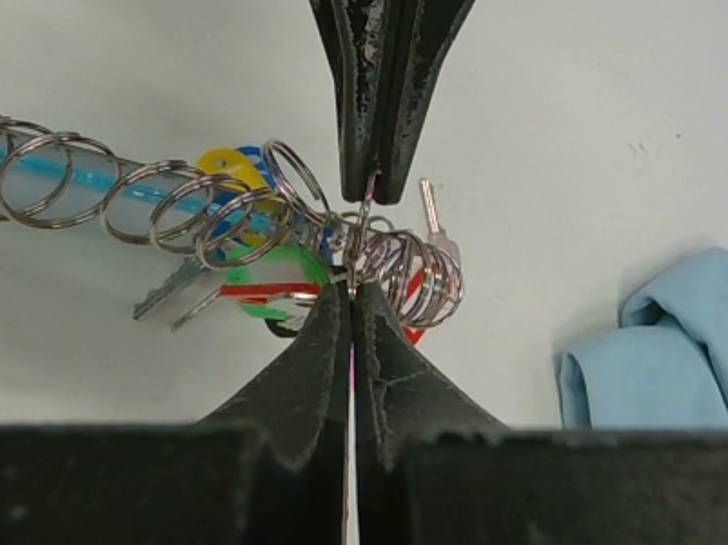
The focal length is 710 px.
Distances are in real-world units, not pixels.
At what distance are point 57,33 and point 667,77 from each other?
452 mm

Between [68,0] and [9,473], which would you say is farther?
[68,0]

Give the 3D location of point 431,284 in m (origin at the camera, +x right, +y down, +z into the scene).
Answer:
(0.017, 0.003, 0.178)

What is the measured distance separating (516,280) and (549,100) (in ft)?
0.386

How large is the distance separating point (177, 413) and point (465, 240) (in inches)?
6.86

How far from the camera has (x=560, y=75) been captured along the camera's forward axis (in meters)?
0.436

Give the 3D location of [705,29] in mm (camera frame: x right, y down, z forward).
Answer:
(291, -206, 585)

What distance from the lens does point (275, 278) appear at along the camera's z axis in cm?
16.5

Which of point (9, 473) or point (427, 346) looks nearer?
point (9, 473)

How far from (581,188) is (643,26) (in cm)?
16.6

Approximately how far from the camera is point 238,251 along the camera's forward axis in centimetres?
15.4

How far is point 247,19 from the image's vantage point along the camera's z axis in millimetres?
288

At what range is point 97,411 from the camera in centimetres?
24.0

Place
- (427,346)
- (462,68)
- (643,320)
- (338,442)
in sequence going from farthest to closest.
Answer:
(643,320) → (462,68) → (427,346) → (338,442)

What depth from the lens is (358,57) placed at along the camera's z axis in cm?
12.9

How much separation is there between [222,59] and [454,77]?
0.141 meters

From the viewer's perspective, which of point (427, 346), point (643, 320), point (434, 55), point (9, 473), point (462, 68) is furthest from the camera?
point (643, 320)

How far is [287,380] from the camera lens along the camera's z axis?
9.3 centimetres

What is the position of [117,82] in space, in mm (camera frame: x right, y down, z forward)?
(-89, -68, 250)

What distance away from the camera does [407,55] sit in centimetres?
12.9

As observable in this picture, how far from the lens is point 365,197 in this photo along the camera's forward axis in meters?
0.154

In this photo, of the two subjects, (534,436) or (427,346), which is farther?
(427,346)

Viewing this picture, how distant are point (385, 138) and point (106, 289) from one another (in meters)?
0.141
